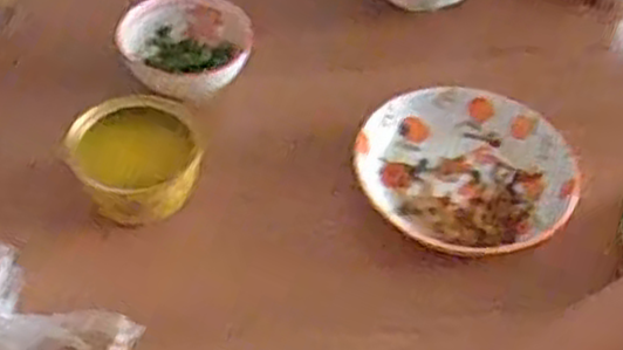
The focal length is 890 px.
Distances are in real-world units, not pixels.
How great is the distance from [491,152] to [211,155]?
0.23 meters

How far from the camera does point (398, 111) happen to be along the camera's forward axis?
29.20 inches

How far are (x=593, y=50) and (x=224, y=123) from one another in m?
0.37

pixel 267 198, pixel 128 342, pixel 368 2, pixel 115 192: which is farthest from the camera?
pixel 368 2

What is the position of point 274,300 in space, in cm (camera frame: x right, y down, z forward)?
(-2.7, 9.3, 67.3)

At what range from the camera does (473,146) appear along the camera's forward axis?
738 millimetres

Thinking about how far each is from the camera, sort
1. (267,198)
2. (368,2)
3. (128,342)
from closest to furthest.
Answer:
(128,342)
(267,198)
(368,2)

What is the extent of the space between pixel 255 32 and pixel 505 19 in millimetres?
238

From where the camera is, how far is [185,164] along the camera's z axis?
68.2 centimetres

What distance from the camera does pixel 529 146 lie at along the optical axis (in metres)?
0.73

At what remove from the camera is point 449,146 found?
73.7 cm

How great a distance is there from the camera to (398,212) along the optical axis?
2.254 ft

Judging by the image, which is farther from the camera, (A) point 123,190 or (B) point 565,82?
(B) point 565,82

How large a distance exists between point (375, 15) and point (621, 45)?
24.1 cm

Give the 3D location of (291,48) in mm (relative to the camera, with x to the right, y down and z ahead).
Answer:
(-19, -118, 820)

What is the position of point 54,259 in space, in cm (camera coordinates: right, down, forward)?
(-20.0, 6.5, 70.7)

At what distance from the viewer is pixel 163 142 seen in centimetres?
67.8

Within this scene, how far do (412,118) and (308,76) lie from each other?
0.412 feet

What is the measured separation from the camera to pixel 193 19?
30.66 inches

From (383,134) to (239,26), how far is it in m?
0.17

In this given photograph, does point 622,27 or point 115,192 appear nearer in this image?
point 115,192

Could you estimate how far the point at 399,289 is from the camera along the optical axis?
2.160 feet

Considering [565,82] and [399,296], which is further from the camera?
[565,82]
